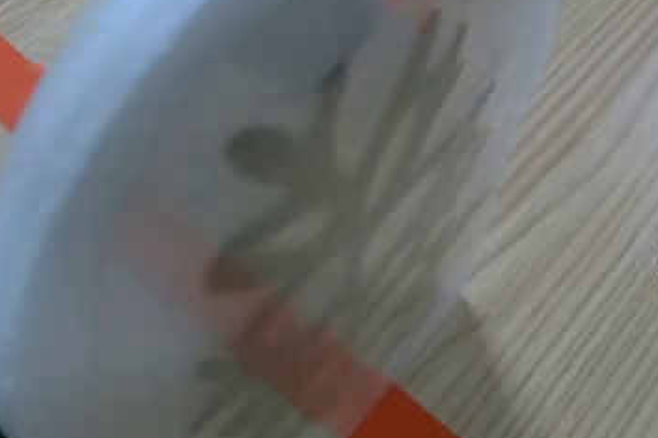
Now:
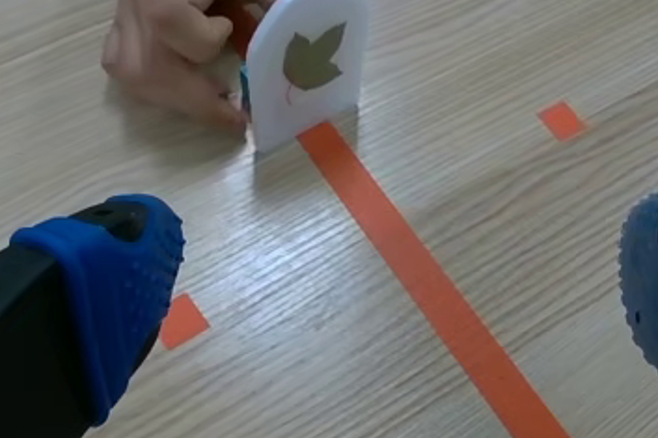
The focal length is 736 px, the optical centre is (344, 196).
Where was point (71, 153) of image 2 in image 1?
out of view
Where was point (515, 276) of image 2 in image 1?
out of view
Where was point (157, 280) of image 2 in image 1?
on the gripper
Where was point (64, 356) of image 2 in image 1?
on the gripper
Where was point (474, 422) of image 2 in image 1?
out of view
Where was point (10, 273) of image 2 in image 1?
on the gripper
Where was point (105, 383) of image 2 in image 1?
on the gripper
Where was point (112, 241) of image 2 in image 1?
on the gripper
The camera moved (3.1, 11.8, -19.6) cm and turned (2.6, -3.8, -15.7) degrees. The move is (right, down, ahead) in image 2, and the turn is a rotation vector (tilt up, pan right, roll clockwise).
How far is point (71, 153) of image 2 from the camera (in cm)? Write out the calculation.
Match in image 1: out of view, so can't triangulate
Depth by eye: about 35.2 cm
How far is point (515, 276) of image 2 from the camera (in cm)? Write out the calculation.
Match in image 1: out of view, so can't triangulate
Depth by eye: about 33.3 cm
